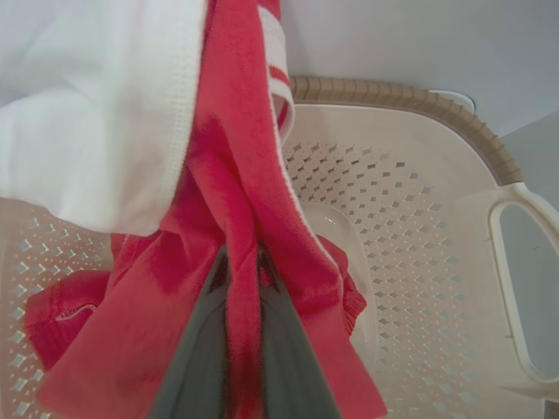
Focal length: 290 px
1. When you look at this picture and think about how far things are from the camera, which would you say is nearer, the spot at pixel (445, 81) or the spot at pixel (316, 59)?
spot at pixel (316, 59)
2. I want to know how far the spot at pixel (422, 262) is from the camera. In m, please. Just the number.
0.202
3. Tell me the distance from the camera to the spot at pixel (404, 391). In m, please. Just the number.
0.204
